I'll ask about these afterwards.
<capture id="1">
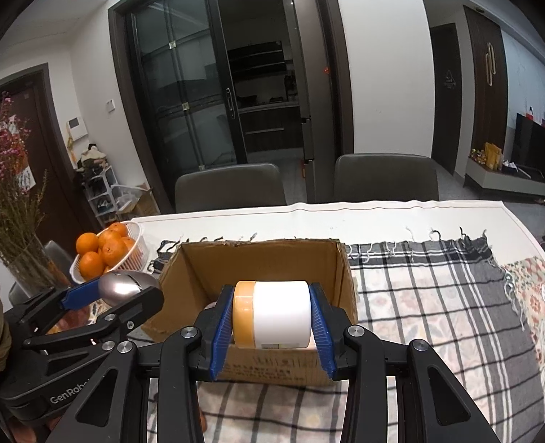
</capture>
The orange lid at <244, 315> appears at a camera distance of 9.6 centimeters.
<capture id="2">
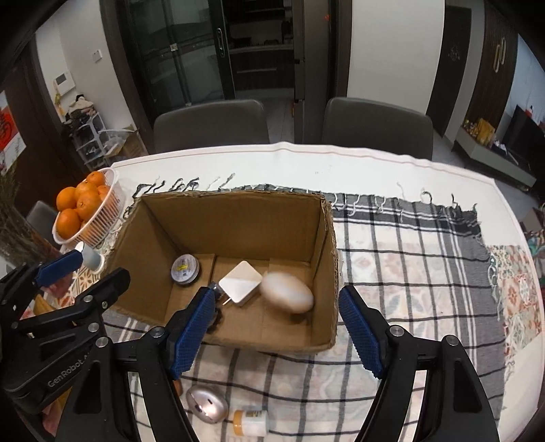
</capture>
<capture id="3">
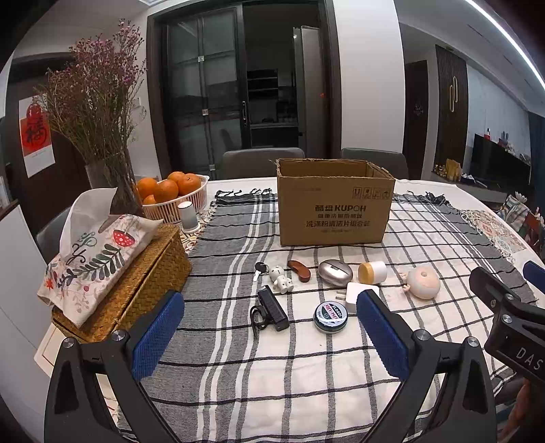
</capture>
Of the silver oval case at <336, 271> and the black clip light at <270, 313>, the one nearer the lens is the black clip light.
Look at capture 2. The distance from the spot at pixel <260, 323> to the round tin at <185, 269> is 14.0 centimeters.
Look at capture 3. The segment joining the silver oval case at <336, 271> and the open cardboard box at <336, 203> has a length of 12.7 centimeters.
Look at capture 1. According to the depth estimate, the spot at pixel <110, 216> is 152.2 centimeters from the camera.
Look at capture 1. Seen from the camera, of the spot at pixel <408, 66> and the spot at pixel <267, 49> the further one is the spot at pixel <267, 49>.
